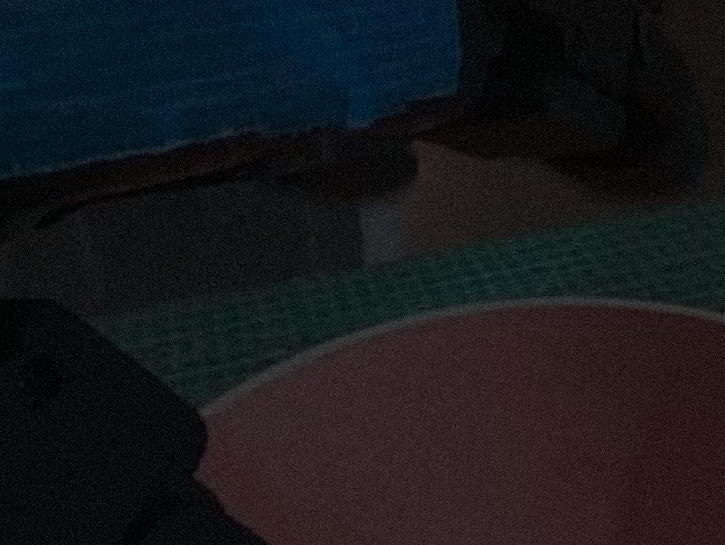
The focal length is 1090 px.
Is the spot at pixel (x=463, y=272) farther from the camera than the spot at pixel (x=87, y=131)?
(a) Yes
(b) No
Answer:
a
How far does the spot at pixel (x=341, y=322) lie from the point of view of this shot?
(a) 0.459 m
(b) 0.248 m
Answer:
a
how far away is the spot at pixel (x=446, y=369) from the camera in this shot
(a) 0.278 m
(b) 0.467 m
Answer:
a
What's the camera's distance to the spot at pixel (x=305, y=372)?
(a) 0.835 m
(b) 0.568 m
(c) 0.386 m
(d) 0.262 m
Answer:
d
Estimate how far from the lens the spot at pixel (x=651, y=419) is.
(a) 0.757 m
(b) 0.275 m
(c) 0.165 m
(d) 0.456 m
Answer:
b
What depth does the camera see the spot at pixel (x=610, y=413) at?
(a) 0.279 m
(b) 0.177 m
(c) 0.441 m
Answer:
a
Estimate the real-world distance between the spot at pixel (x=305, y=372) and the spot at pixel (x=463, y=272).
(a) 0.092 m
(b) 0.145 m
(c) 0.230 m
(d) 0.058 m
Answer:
c
